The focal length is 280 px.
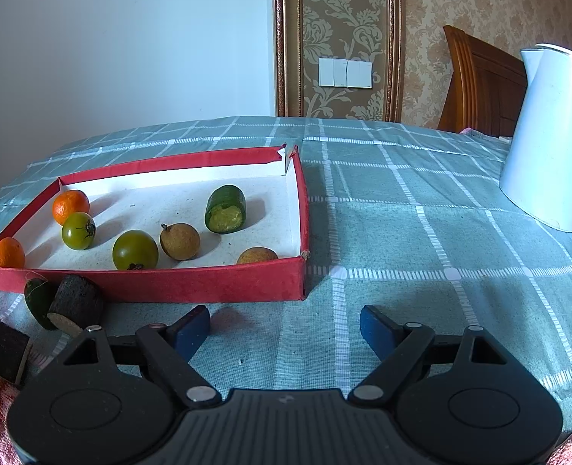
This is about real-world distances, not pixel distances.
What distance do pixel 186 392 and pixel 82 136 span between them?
3.523 ft

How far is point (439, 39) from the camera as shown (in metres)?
0.76

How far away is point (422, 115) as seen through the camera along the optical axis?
92.8cm

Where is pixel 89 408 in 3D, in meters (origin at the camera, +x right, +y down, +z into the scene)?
(-0.042, 0.037, 0.041)

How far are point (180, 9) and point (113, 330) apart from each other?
35.95 inches

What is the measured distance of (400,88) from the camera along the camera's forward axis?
822 mm

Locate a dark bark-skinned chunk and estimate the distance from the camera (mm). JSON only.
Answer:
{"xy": [75, 304], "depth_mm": 130}

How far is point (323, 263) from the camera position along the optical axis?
20.3cm

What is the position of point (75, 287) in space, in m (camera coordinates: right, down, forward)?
(-0.130, 0.032, 0.137)

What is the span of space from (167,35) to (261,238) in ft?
2.74

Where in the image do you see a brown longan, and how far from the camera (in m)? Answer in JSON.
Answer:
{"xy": [179, 241], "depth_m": 0.193}

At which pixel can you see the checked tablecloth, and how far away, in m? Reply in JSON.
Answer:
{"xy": [420, 254], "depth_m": 0.208}

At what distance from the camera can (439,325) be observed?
0.15 m

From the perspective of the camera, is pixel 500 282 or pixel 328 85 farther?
pixel 328 85

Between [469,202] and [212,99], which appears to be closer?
[469,202]

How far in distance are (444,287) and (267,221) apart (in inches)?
6.01

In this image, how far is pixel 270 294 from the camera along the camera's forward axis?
0.17m

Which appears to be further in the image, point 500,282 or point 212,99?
point 212,99

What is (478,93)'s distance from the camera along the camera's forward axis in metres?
0.77

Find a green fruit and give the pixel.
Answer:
[38, 302]

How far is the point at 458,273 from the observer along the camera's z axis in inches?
7.38
